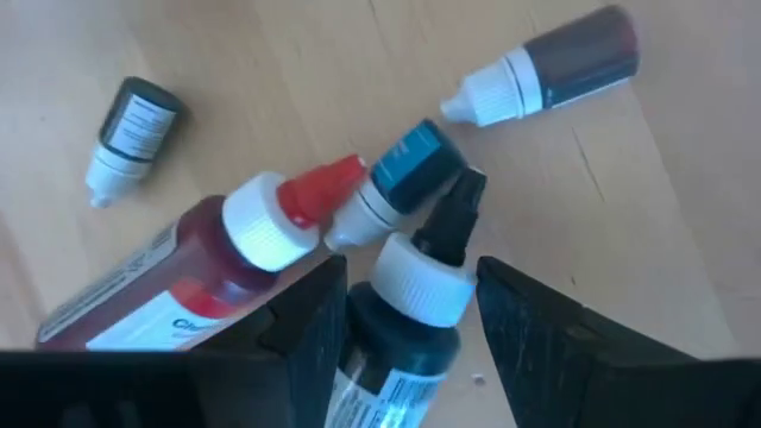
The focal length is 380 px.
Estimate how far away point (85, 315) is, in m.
0.109
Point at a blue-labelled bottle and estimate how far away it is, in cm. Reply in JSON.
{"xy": [423, 161], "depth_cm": 9.5}
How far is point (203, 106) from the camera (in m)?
0.133
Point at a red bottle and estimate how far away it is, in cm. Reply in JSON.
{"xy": [207, 266], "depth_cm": 9.8}
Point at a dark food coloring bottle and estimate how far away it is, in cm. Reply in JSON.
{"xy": [579, 58], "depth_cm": 9.2}
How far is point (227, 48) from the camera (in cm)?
12.9
